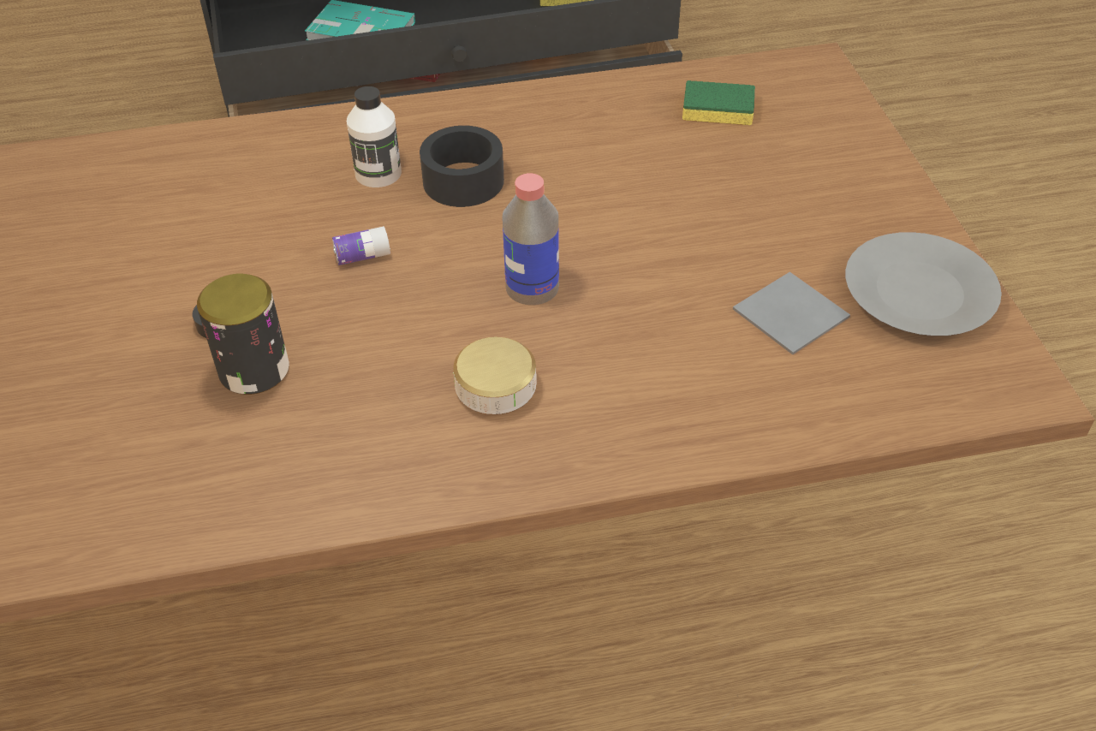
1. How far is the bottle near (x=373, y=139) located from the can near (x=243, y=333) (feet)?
about 1.2 feet
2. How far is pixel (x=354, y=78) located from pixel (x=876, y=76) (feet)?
about 4.2 feet
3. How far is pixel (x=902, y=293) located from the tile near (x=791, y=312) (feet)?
about 0.4 feet
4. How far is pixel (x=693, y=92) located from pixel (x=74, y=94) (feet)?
about 5.7 feet
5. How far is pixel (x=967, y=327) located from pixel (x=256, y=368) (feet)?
about 2.5 feet
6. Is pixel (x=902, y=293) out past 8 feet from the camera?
no
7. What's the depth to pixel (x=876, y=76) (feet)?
about 9.0 feet
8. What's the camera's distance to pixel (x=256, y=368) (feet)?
about 4.0 feet
